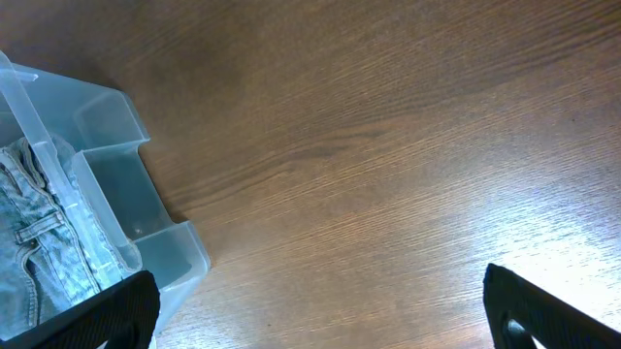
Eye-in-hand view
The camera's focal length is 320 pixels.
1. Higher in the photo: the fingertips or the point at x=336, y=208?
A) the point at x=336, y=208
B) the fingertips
A
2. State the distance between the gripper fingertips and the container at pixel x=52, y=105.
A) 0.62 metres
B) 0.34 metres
B
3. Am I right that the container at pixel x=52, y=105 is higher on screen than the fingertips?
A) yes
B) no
A
